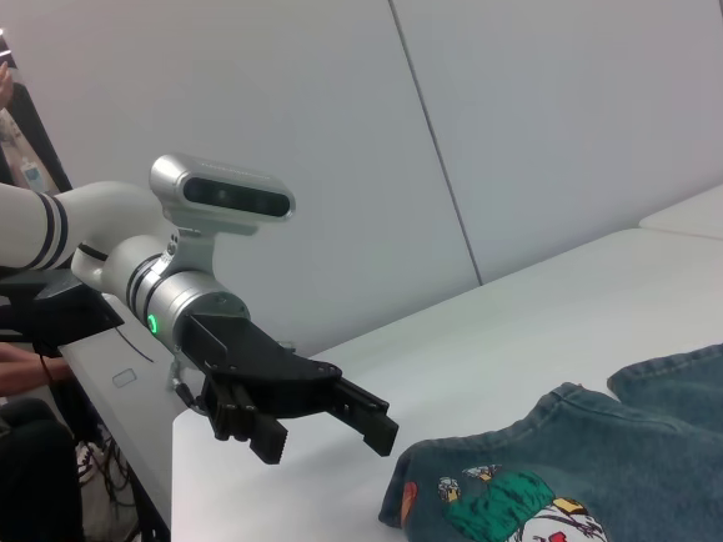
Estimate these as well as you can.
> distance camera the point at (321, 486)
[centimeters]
Around 56.5cm.
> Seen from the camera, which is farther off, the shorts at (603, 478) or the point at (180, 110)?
The farther one is the point at (180, 110).
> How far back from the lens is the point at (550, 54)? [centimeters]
88.0cm.
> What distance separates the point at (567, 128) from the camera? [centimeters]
Around 90.5cm.
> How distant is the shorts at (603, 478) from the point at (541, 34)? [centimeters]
I'd say 59.2cm.
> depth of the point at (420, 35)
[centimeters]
The depth is 84.4cm.
